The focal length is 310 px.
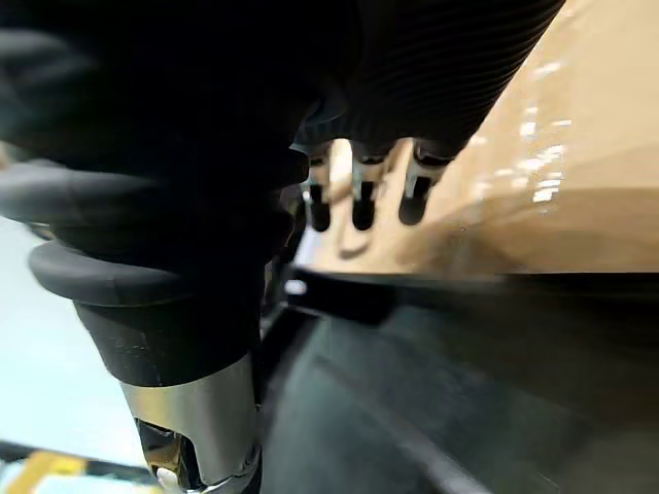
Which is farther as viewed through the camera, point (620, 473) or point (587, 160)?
point (587, 160)

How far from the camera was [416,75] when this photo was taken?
0.062 meters

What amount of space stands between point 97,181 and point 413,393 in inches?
5.65

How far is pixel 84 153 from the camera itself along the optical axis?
44mm

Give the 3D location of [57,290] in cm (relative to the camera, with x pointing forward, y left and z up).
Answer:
(5.7, 4.9, -0.5)

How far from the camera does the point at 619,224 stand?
0.316 feet

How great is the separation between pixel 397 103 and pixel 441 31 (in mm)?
19

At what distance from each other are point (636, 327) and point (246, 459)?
118 mm

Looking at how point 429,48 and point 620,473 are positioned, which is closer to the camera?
point 429,48

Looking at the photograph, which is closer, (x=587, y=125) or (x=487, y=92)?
(x=487, y=92)

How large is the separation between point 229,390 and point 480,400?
0.298 ft

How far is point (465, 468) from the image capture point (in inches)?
4.43

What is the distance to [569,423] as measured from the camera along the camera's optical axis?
0.090 m

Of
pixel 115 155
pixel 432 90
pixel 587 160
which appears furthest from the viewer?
pixel 587 160

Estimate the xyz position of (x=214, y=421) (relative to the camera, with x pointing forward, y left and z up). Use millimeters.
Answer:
(83, 29, -42)

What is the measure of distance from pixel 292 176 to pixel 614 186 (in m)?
0.107

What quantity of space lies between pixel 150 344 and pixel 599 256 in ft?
0.420

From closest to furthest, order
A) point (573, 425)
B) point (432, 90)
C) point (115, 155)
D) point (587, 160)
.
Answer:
point (115, 155)
point (432, 90)
point (573, 425)
point (587, 160)

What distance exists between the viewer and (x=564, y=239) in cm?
11.0

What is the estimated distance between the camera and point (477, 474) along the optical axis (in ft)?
0.355

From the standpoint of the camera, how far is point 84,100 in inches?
1.55

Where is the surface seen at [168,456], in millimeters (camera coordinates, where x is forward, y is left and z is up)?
(85, 42, -52)

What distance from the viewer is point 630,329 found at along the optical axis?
0.282 feet
